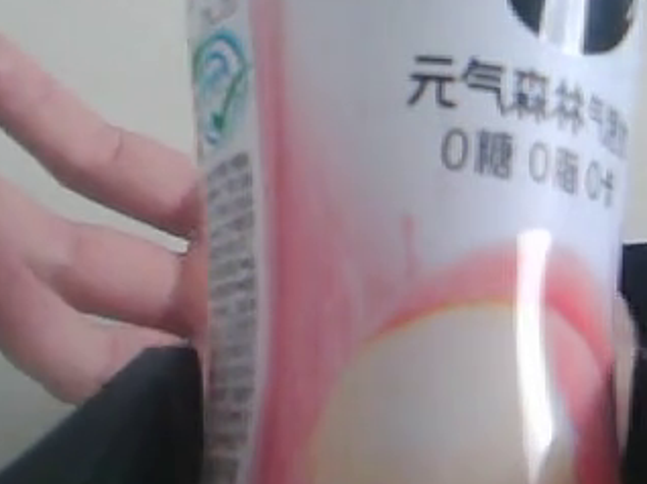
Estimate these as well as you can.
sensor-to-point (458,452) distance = 86 millimeters.
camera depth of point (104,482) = 88 millimeters.
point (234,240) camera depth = 98 millimeters.
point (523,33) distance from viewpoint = 90 millimeters.
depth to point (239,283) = 97 millimeters.
